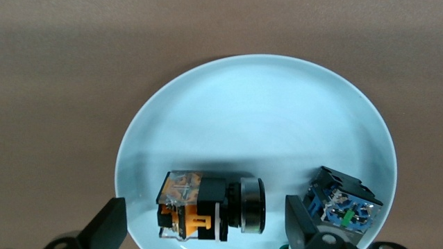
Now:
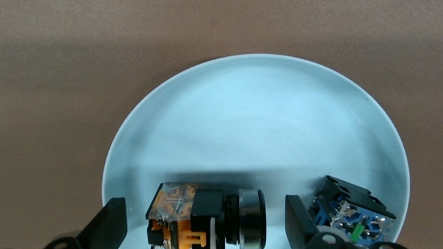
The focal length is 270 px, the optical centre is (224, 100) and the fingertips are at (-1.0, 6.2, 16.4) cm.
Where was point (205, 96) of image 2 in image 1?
[211, 91]
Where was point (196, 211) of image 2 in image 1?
[202, 197]
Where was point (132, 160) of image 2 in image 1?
[143, 149]
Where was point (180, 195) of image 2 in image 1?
[186, 183]
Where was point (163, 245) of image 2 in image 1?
[171, 227]
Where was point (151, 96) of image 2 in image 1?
[161, 92]
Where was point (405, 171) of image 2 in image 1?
[393, 163]
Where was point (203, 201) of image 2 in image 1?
[208, 188]
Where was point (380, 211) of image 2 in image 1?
[369, 198]
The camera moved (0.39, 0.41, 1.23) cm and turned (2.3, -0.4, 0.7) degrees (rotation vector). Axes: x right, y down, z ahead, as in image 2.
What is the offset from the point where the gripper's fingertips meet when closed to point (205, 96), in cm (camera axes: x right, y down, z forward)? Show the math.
In image 1: (211, 91)
Lens distortion: small
Corrected for the turn = (211, 91) rotated by (-2.3, 0.4, -0.7) degrees = (213, 102)
Disparity in x = 213 - 205 = 8 px, too small to triangulate
Depth by eye ~ 16.1 cm
Right of the camera = (x - centre x) * depth / focal length = (205 - 224) * 16.1 / 270 = -1.1 cm
Down from the camera = (y - centre y) * depth / focal length = (96 - 100) * 16.1 / 270 = -0.2 cm
From the fingertips = (right, down, depth) - fingertips = (-1.1, -0.2, 16.1) - (-1.0, 6.2, 16.4) = (-0.1, -6.4, -0.3) cm
Is that point where the fingertips would close? no
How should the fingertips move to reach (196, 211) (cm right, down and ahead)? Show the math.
In image 1: (202, 197)
Lens distortion: small
Corrected for the turn = (202, 197) rotated by (-2.3, 0.4, -0.7) degrees = (205, 210)
Disparity in x = 205 - 196 = 9 px, too small to triangulate
Depth by eye ~ 14.8 cm
Right of the camera = (x - centre x) * depth / focal length = (196 - 224) * 14.8 / 270 = -1.5 cm
Down from the camera = (y - centre y) * depth / focal length = (211 - 100) * 14.8 / 270 = 6.1 cm
From the fingertips = (right, down, depth) - fingertips = (-1.5, 6.1, 14.8) - (-1.0, 6.2, 16.4) = (-0.5, -0.1, -1.6) cm
Is that point where the fingertips would close? yes
